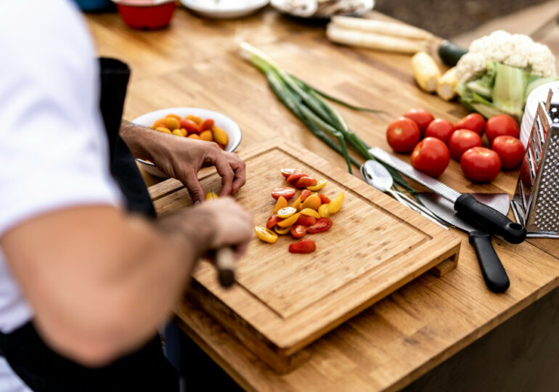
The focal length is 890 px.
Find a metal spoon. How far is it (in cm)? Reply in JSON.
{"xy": [385, 186], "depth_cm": 154.1}
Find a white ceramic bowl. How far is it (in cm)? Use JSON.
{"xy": [184, 113], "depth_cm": 169.6}
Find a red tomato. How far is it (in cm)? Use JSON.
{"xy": [480, 164], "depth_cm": 157.3}
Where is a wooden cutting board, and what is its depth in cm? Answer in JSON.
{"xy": [321, 274], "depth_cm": 129.9}
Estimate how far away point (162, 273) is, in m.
0.976
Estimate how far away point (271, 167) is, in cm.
153.9
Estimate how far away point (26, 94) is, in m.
0.945
